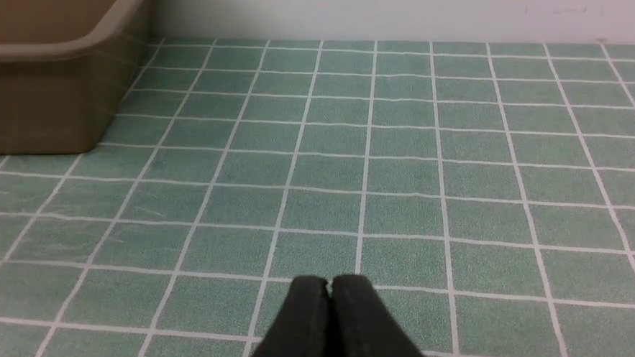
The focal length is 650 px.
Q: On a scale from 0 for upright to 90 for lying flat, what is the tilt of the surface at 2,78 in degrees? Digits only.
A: 17
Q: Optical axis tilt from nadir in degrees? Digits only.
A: 54
